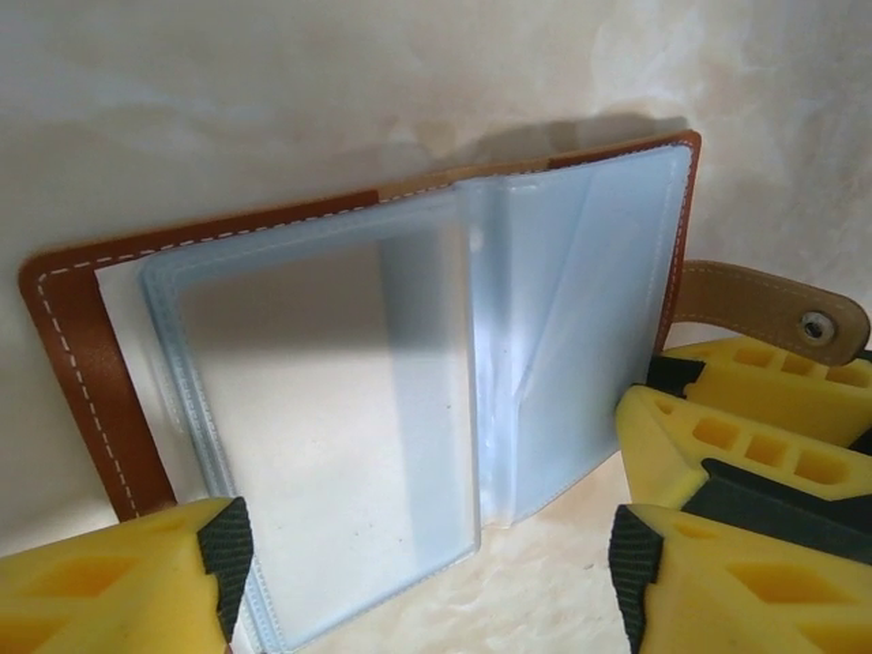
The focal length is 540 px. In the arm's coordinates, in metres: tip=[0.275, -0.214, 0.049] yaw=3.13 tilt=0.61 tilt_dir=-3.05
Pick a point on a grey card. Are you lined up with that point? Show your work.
Grey card: pixel (342, 438)
Going straight down, the gripper lands at: (343, 435)
Error right in the image ≈ 0.000 m
Error up in the image ≈ 0.000 m
Image right, in the arm's axes = (cos(yaw), sin(yaw)) = (cos(3.13), sin(3.13)) = (-1.000, 0.012)
Image up, in the arm's axes = (-sin(yaw), cos(yaw)) = (-0.012, -1.000)
Move = error right × image right + error up × image up = 0.000 × (-1.000, 0.012) + 0.000 × (-0.012, -1.000) = (0.000, 0.000) m
Target = tip + move = (0.275, -0.214) + (0.000, 0.000) = (0.275, -0.214) m
Distance to move = √(0.000² + 0.000²) = 0.000 m
Lined up (within 0.02 m)? 0.000 < 0.02, so yes
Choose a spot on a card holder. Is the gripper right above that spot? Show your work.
Card holder: pixel (82, 367)
Going straight down, the gripper lands at: (343, 435)
Error right in the image ≈ -0.044 m
Error up in the image ≈ 0.028 m
Image right, in the arm's axes = (cos(yaw), sin(yaw)) = (cos(3.13), sin(3.13)) = (-1.000, 0.012)
Image up, in the arm's axes = (-sin(yaw), cos(yaw)) = (-0.012, -1.000)
Move = error right × image right + error up × image up = -0.044 × (-1.000, 0.012) + 0.028 × (-0.012, -1.000) = (0.044, -0.029) m
Target = tip + move = (0.275, -0.214) + (0.044, -0.029) = (0.319, -0.243) m
Distance to move = √(0.044² + (-0.029)²) = 0.053 m
Lined up (within 0.02 m)? 0.053 ≥ 0.02, so no
